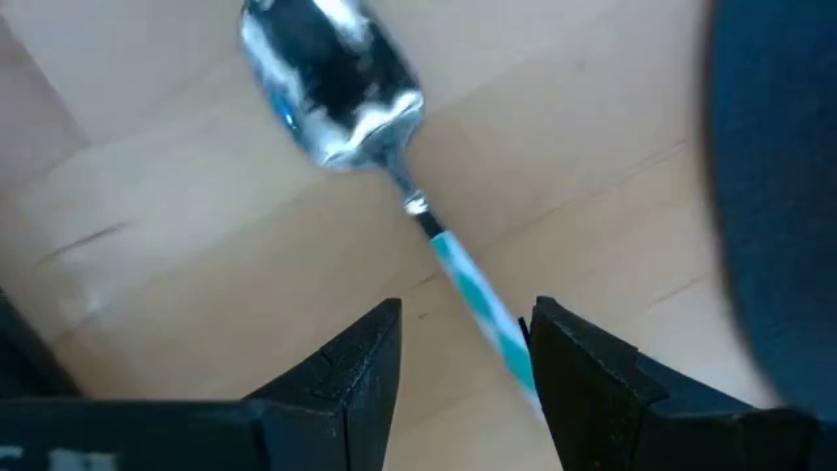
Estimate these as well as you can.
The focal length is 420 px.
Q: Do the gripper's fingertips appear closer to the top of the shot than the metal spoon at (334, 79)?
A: no
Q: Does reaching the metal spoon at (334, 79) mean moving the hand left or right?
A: left
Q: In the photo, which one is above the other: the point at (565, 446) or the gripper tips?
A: the gripper tips
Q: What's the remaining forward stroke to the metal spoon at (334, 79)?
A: 3.3 centimetres
